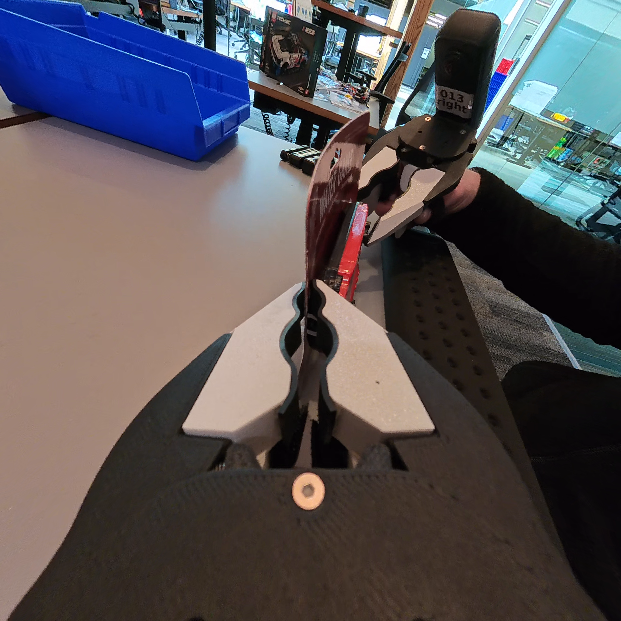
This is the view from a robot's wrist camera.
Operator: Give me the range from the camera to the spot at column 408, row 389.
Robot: ~74 millimeters
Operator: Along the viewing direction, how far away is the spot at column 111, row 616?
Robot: ~36 millimeters
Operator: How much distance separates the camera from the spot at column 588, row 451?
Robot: ~206 millimeters
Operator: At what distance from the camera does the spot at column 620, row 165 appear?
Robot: ~3288 millimeters
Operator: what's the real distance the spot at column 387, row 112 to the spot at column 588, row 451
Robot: ~3394 millimeters
